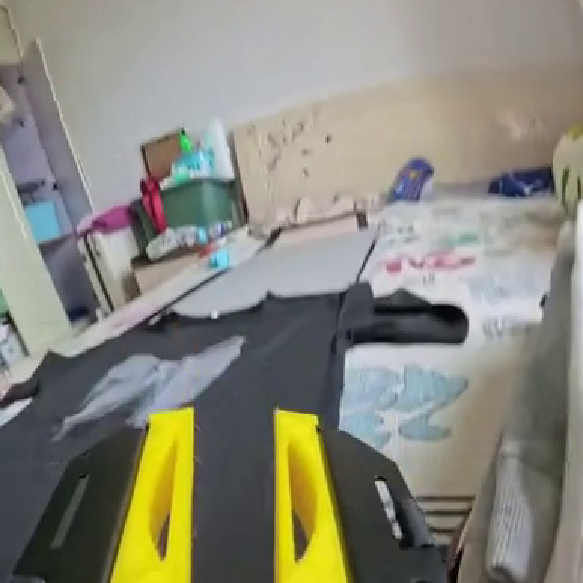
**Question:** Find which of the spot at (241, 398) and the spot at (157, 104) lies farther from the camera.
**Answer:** the spot at (157, 104)

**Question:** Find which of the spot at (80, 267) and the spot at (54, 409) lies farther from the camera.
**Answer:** the spot at (80, 267)

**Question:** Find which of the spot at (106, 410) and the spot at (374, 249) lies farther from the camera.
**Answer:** the spot at (374, 249)

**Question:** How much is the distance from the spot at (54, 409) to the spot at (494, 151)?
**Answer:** I'd say 11ft.

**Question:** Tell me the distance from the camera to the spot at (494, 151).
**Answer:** 10ft from the camera.

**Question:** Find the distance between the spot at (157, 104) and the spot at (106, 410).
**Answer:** About 13ft, straight-line.

